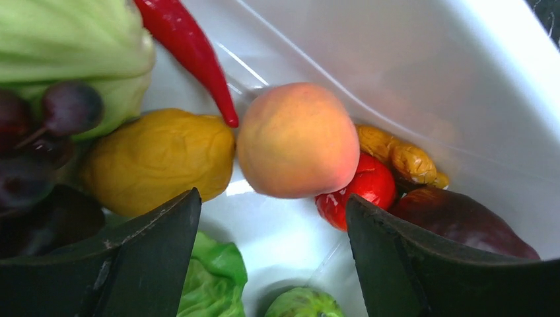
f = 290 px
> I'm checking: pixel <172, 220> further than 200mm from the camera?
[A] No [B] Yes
[A] No
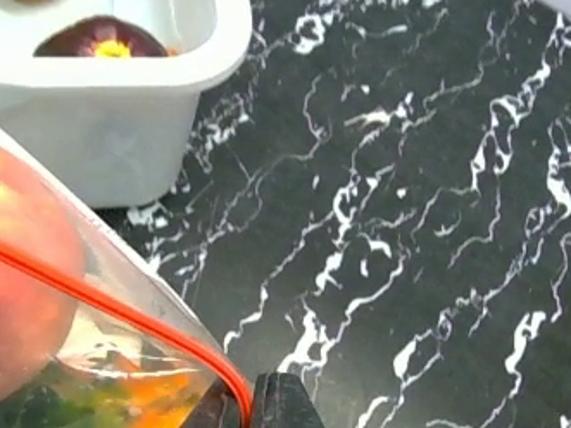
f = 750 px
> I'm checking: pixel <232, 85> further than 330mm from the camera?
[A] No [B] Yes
[B] Yes
